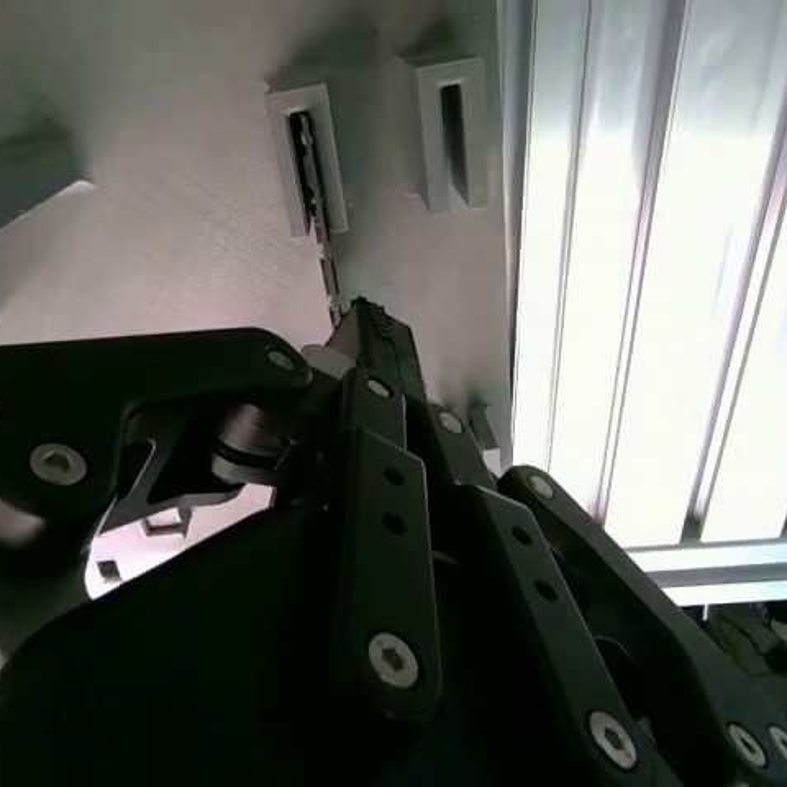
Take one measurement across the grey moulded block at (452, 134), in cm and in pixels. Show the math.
Real size ≈ 3.4 cm
Edges: (444, 57), (459, 194)
Size in pixels = √((459 − 444)² + (194 − 57)²) = 138 px
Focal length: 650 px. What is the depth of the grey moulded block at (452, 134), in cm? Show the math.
Distance = focal length × real size / size in pixels = 650 × 3.4 / 138 = 16.0 cm
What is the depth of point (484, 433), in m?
0.209
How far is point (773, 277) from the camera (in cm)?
20.3
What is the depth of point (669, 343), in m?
0.215
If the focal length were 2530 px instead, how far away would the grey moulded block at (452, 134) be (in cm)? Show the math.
Distance = focal length × real size / size in pixels = 2530 × 3.4 / 138 = 62.3 cm
